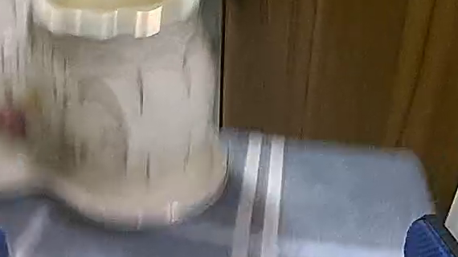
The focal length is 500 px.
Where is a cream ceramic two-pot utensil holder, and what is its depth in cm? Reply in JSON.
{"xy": [124, 136], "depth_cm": 21.2}
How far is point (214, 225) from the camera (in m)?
0.28
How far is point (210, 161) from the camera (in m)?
0.27
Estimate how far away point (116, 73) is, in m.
0.20
